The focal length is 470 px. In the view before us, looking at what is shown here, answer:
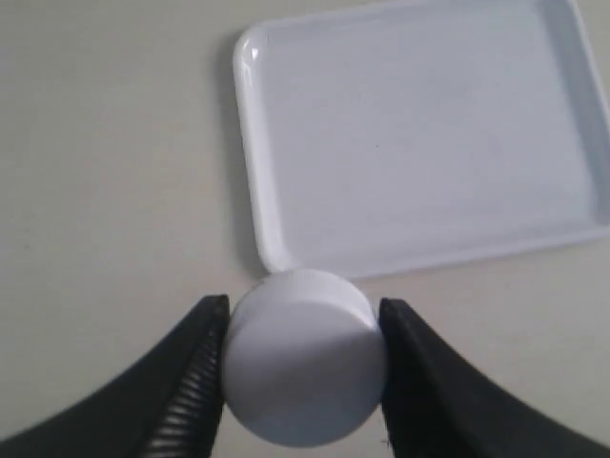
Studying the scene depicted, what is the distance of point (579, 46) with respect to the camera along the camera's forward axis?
1.162 ft

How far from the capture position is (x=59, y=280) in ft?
1.083

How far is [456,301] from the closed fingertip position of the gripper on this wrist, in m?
0.216

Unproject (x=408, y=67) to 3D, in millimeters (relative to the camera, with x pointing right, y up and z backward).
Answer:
(80, 107, -358)

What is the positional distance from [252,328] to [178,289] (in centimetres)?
24.3

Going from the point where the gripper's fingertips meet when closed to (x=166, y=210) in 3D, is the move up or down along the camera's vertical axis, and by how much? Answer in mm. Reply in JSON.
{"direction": "up", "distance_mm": 30}

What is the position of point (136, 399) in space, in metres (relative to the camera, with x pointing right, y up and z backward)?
(-0.025, -0.029, -0.071)

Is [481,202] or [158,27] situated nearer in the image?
[481,202]

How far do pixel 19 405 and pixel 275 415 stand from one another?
32.2 centimetres

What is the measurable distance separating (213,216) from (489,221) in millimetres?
193

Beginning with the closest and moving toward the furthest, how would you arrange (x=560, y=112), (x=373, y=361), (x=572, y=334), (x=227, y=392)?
(x=227, y=392) → (x=373, y=361) → (x=572, y=334) → (x=560, y=112)

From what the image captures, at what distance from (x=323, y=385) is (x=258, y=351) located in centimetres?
1.6

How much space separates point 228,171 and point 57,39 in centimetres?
17.3

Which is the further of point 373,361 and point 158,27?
point 158,27

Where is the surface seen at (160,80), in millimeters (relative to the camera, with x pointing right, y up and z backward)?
(-109, 97, -360)

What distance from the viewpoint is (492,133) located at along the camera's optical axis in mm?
344

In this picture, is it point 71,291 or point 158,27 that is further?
point 158,27

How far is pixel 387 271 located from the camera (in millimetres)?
315

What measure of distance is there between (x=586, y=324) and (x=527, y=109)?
0.507 ft

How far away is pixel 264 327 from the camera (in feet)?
0.321

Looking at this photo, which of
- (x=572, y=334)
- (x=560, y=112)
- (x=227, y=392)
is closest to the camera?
(x=227, y=392)

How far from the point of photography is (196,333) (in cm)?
9.2

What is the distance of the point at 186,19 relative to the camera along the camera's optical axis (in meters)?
0.370

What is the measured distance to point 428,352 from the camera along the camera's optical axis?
8.7cm

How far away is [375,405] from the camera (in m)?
0.072

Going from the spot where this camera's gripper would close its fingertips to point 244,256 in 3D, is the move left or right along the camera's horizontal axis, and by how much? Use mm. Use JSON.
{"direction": "left", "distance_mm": 43}

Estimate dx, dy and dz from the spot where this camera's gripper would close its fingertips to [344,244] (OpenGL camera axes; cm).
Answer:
(2.8, 0.6, -21.0)
